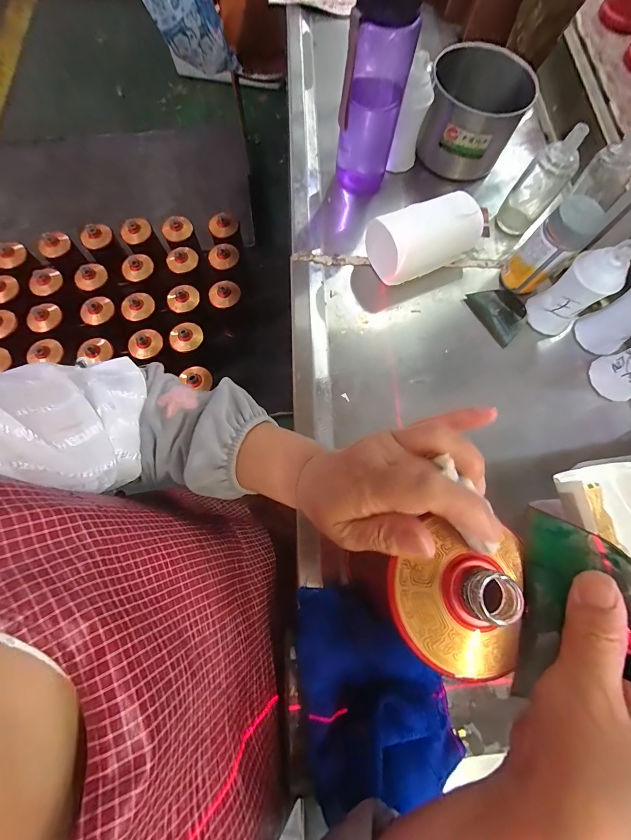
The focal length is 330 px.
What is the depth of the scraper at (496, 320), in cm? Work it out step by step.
Edges: (468, 294), (509, 343)
Physical size ≈ 8.5 cm
Apparent size = sqrt((509 - 468)^2 + (343 - 294)^2) = 64 px
Distance = focal length * physical size / apparent size = 330 * 8.5 / 64 = 43.8 cm
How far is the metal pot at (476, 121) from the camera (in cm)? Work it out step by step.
Edges: (492, 44), (463, 182)
Physical size ≈ 20.2 cm
Apparent size = sqrt((492 - 463)^2 + (182 - 44)^2) = 141 px
Distance = focal length * physical size / apparent size = 330 * 20.2 / 141 = 47.3 cm
